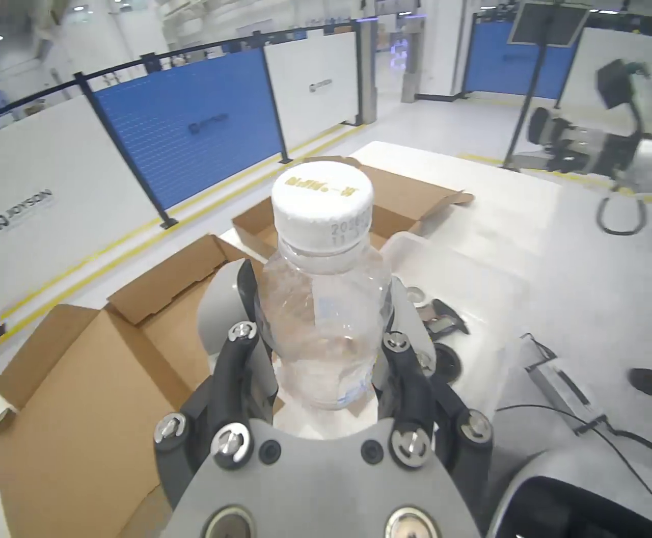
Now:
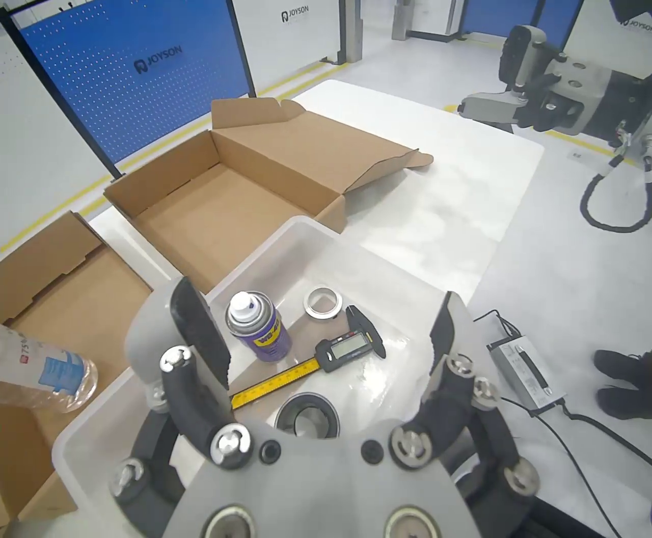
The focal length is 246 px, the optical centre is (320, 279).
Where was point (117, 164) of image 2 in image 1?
[168, 209]
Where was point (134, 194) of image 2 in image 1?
[252, 220]
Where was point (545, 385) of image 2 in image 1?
[586, 402]
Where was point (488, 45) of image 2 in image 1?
[489, 101]
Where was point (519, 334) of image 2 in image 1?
[554, 355]
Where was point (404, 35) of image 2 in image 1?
[413, 98]
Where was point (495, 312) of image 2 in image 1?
[529, 335]
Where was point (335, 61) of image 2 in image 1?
[353, 123]
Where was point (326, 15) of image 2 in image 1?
[346, 85]
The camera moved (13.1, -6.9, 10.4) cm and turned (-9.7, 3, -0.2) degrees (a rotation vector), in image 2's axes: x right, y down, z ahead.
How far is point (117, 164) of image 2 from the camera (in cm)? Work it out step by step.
Match in image 1: (168, 209)
Lens distortion: too large to triangulate
Depth ≈ 189.8 cm
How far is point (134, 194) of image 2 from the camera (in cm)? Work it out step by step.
Match in image 1: (252, 220)
Lens distortion: too large to triangulate
Depth ≈ 40.4 cm
